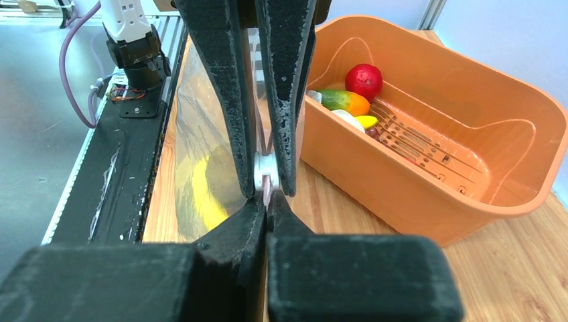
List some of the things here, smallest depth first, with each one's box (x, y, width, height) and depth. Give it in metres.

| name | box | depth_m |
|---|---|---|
| white egg | [332, 109, 33, 24] | 0.459 |
| green orange papaya | [316, 89, 54, 28] | 0.514 |
| orange plastic basket | [301, 16, 267, 230] | 0.532 |
| red apple | [345, 64, 38, 38] | 0.537 |

